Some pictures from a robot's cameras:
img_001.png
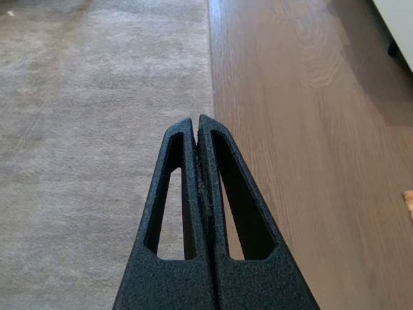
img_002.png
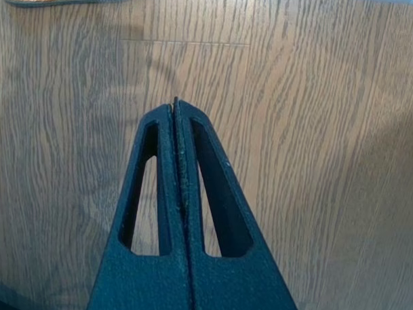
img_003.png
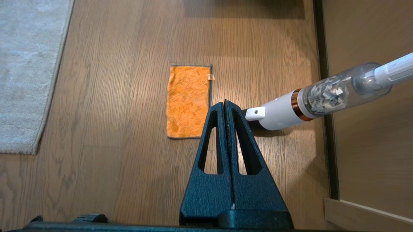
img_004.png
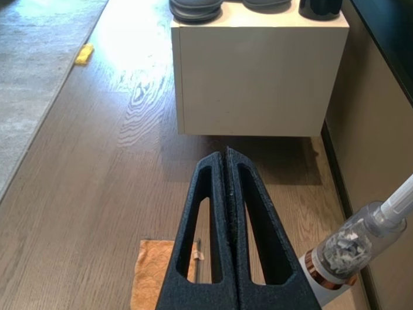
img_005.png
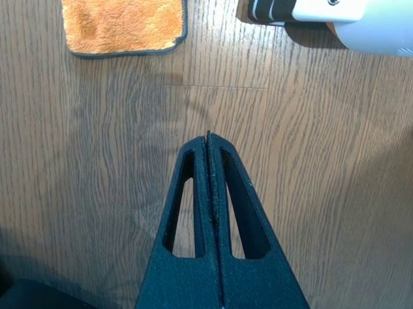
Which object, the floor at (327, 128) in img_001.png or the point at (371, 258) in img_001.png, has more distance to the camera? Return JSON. {"estimate": "floor at (327, 128) in img_001.png"}
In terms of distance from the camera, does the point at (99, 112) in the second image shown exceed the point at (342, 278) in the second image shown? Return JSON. {"estimate": false}
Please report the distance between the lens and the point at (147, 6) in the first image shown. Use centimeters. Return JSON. {"estimate_cm": 138.1}
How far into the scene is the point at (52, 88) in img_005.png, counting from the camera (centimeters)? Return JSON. {"estimate_cm": 41.9}
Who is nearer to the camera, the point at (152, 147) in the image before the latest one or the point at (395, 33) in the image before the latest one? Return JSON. {"estimate": "point at (395, 33) in the image before the latest one"}
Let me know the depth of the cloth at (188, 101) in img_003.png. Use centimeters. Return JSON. {"estimate_cm": 67.2}
